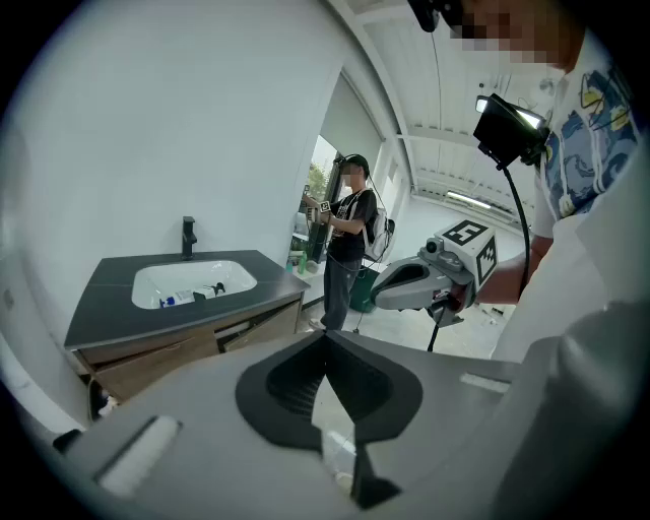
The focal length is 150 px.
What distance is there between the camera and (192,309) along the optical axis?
335mm

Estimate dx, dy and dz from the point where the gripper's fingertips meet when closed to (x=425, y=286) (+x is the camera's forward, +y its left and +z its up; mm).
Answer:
(39, -100, 23)

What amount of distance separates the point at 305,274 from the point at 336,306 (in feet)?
1.743

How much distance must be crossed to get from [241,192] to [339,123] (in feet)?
4.315

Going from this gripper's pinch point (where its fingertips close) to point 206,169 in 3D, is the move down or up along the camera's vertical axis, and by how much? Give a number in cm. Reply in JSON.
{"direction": "up", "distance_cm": 46.0}

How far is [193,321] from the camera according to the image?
306 mm

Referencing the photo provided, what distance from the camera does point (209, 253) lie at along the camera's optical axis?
2.181 feet

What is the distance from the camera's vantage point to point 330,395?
0.873 meters

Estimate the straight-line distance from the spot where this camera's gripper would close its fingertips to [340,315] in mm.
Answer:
1157

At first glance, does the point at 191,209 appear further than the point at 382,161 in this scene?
No

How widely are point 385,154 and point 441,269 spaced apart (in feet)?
8.754

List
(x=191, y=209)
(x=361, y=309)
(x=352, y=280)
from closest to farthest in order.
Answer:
(x=191, y=209), (x=352, y=280), (x=361, y=309)

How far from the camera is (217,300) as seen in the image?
0.409m

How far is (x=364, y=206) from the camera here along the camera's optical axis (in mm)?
918

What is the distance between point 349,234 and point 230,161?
80.2cm

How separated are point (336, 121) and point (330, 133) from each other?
167 millimetres

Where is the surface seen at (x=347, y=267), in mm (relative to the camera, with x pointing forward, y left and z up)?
(1055, -149, -58)

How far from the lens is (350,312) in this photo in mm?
1872

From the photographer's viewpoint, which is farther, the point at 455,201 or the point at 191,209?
the point at 455,201

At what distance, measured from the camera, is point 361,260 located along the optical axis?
1.055m

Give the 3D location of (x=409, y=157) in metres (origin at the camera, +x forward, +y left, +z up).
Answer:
(2.485, -1.646, 2.009)

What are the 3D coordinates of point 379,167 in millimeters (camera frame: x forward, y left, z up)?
(2145, -837, 1465)

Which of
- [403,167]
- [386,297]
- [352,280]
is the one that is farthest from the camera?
[403,167]

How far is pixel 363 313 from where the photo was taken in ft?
6.256

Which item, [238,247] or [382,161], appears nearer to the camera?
[238,247]

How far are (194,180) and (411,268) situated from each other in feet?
2.758

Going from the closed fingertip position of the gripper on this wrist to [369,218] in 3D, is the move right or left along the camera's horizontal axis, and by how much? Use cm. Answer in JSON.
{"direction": "right", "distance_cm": 26.5}
